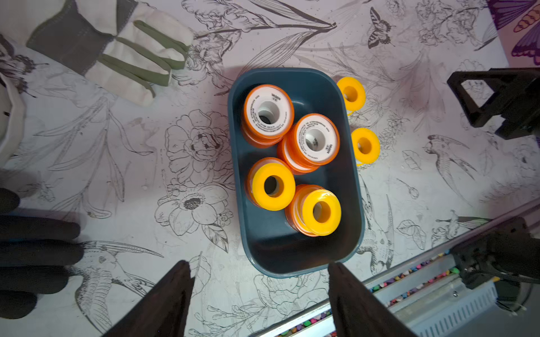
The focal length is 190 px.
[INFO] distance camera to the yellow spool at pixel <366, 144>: 33 centimetres
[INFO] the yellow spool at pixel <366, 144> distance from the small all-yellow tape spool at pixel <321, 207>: 14 centimetres
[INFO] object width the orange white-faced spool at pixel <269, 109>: 7 centimetres
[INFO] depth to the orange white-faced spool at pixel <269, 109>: 28 centimetres
